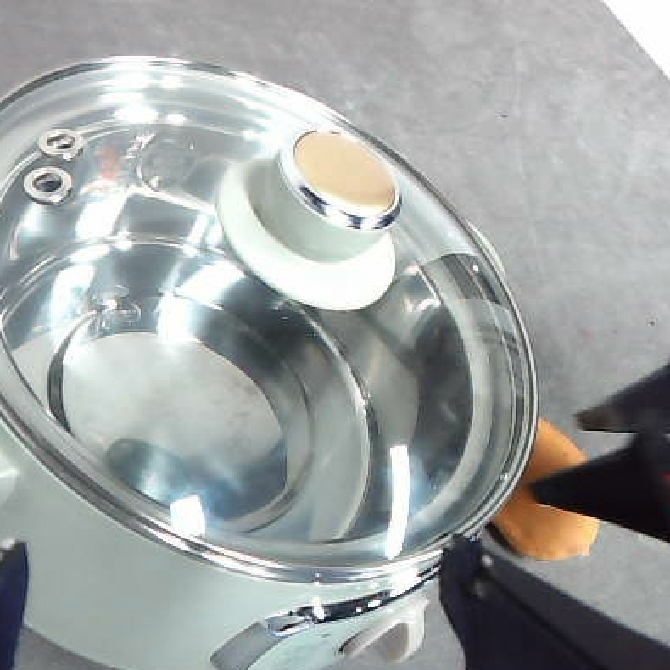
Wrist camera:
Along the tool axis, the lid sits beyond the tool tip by 29.5 cm.
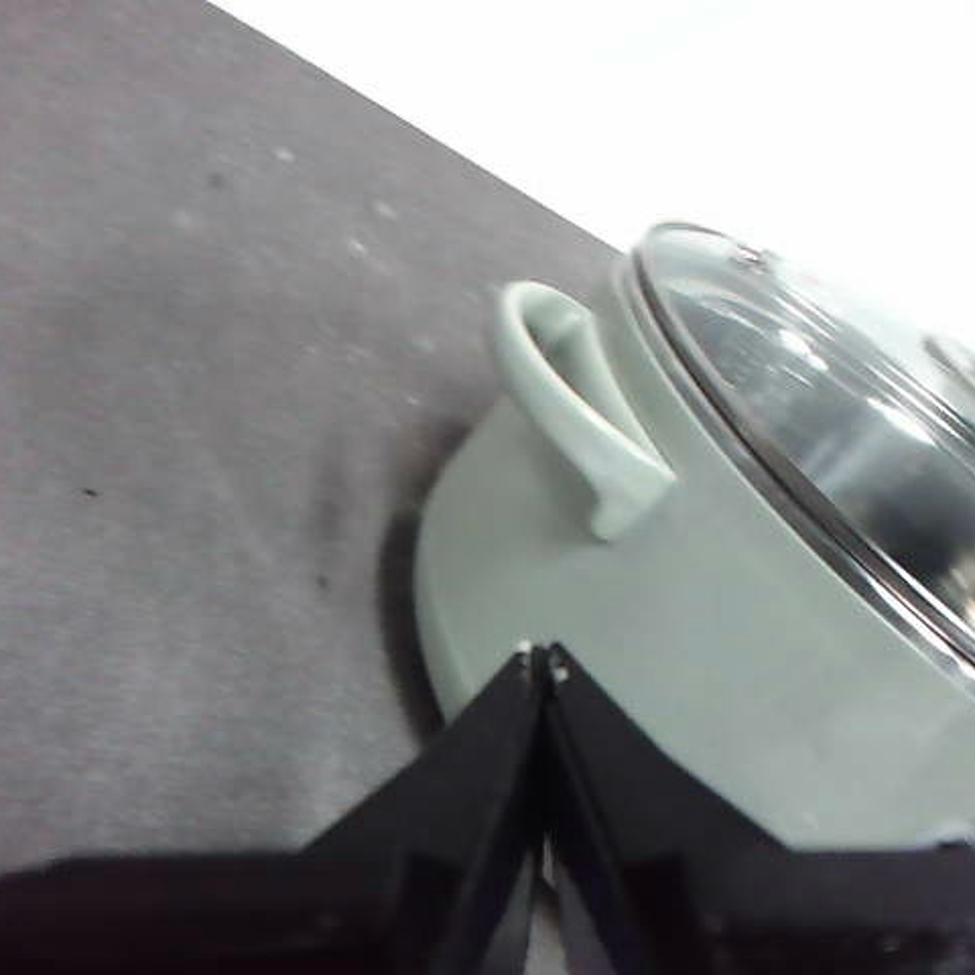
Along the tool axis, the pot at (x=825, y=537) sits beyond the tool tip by 6.0 cm.
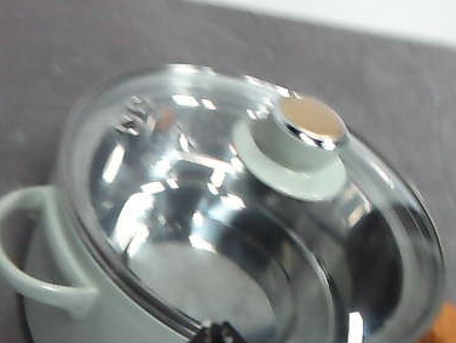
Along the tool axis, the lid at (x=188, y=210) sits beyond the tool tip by 30.0 cm.
